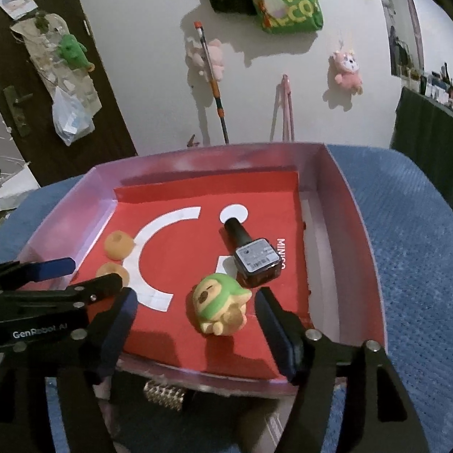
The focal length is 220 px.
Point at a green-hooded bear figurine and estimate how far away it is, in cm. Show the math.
Position in the image: (219, 298)
Opposite edges: (214, 334), (226, 274)
Size in pixels = √((226 − 214)² + (334 − 274)²) = 61 px
Physical size ≈ 4.3 cm
Depth = focal length × physical size ÷ size in pixels = 220 × 4.3 ÷ 61 = 15.5 cm
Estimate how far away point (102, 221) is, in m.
0.312
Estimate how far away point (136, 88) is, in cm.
115.7
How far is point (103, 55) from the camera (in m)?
0.986
